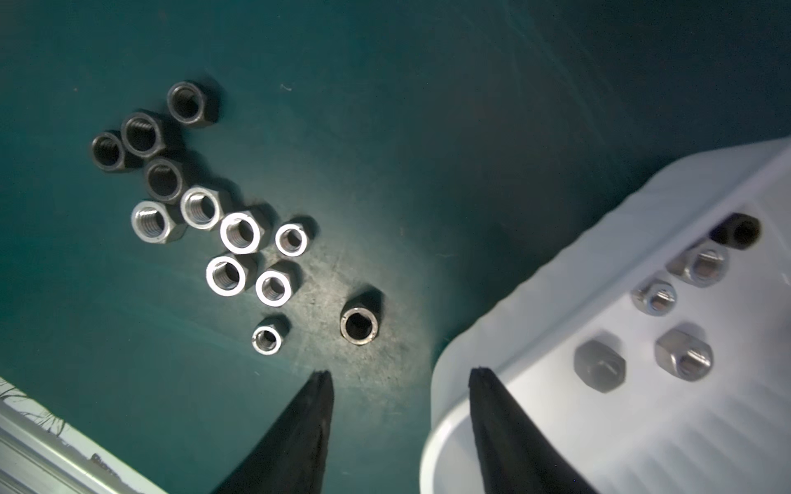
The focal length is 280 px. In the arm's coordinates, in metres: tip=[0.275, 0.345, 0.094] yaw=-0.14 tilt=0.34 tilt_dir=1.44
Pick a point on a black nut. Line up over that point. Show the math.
Black nut: at (111, 157)
Going straight down, the gripper lands at: (402, 310)
Gap right in the image ~ -0.168 m
Gap up in the image ~ 0.085 m
Image right, in the arm's axes = (cos(yaw), sin(yaw)) = (cos(-0.14), sin(-0.14)) = (0.990, -0.140)
Image up, in the arm's axes = (-sin(yaw), cos(yaw)) = (0.140, 0.990)
Move = gap right * image right + gap up * image up = -0.168 * (0.990, -0.140) + 0.085 * (0.140, 0.990) = (-0.154, 0.108) m
Target = tip + move = (0.275, 0.345) + (-0.154, 0.108) = (0.121, 0.453) m
Length of the move = sqrt((-0.154)**2 + 0.108**2) = 0.188 m
Lined up before the move (within 0.02 m)? 0.188 >= 0.02, so no
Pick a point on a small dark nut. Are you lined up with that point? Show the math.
Small dark nut: at (149, 134)
Going straight down, the gripper lands at: (402, 310)
Gap right in the image ~ -0.147 m
Gap up in the image ~ 0.098 m
Image right, in the arm's axes = (cos(yaw), sin(yaw)) = (cos(-0.14), sin(-0.14)) = (0.990, -0.140)
Image up, in the arm's axes = (-sin(yaw), cos(yaw)) = (0.140, 0.990)
Move = gap right * image right + gap up * image up = -0.147 * (0.990, -0.140) + 0.098 * (0.140, 0.990) = (-0.132, 0.118) m
Target = tip + move = (0.275, 0.345) + (-0.132, 0.118) = (0.143, 0.463) m
Length of the move = sqrt((-0.132)**2 + 0.118**2) = 0.177 m
Lined up (within 0.02 m)? 0.177 >= 0.02, so no
